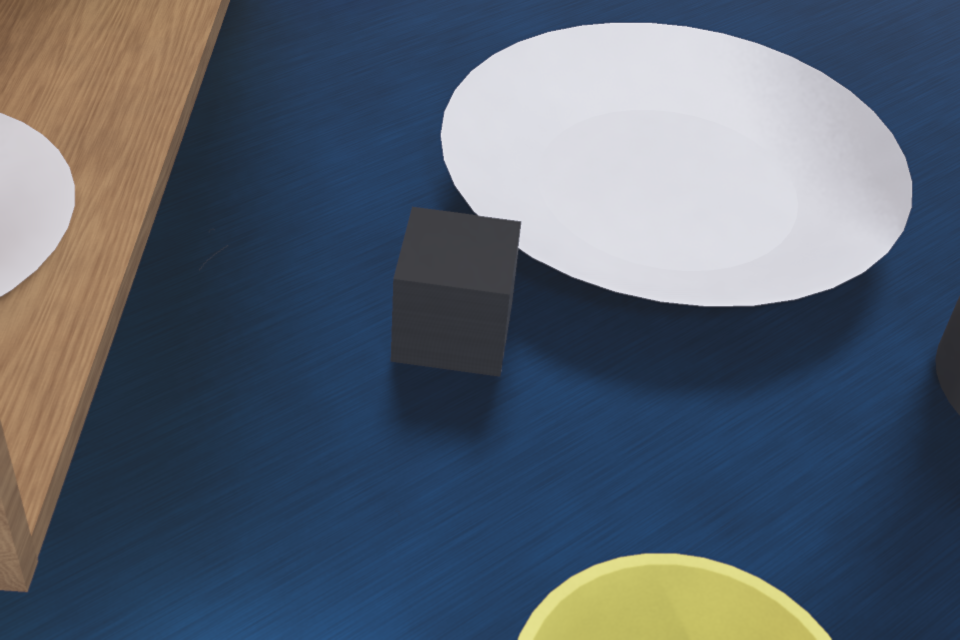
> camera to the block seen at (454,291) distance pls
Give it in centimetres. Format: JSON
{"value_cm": 45.9}
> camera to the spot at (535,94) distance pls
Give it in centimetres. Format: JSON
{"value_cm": 59.6}
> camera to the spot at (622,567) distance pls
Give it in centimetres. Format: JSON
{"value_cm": 30.8}
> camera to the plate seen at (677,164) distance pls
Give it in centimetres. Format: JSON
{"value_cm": 58.0}
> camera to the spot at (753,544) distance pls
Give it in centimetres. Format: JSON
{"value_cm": 43.6}
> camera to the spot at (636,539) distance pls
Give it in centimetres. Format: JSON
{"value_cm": 43.5}
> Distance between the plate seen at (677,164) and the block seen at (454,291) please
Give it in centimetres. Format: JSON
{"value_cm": 16.5}
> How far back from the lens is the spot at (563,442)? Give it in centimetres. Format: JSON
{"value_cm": 46.3}
